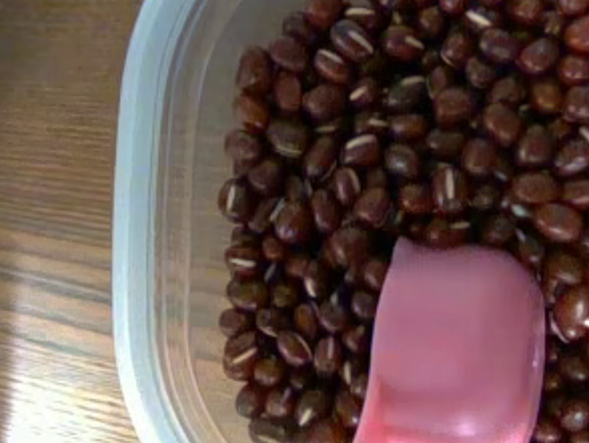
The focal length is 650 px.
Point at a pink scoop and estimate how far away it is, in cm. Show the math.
Location: (457, 341)
Edges: (370, 354), (540, 385)
Size in the image = √((540 - 370)² + (385 - 354)²) = 173 px
True size ≈ 3.0 cm
Distance = focal length · true size / size in the image = 650 · 3.0 / 173 = 11.3 cm
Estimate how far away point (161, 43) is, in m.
0.106
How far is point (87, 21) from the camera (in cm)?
20.2
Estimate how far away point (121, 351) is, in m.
0.113
